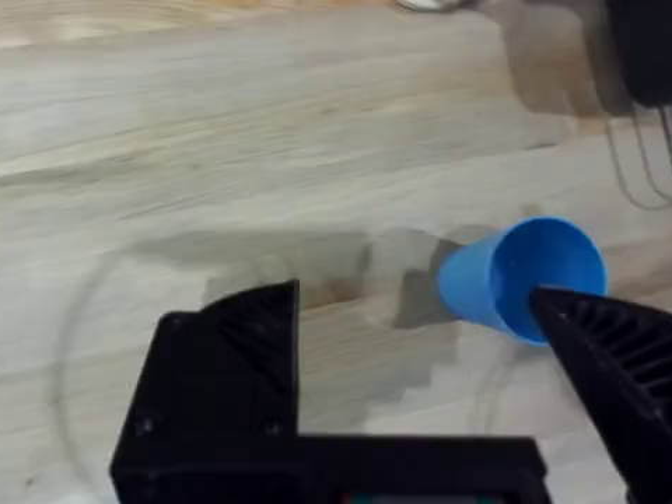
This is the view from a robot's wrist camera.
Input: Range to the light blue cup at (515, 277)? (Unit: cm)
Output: Its depth is about 38.2cm.
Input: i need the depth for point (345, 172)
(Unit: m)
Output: I'd estimate 0.396m.
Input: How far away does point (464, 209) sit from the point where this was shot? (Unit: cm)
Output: Looks like 41.1cm.
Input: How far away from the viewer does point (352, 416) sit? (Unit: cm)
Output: The camera is 38.2cm from point (352, 416).
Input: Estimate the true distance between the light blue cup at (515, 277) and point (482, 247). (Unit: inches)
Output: My estimate is 2.3in.
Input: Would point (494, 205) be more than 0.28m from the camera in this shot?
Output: yes
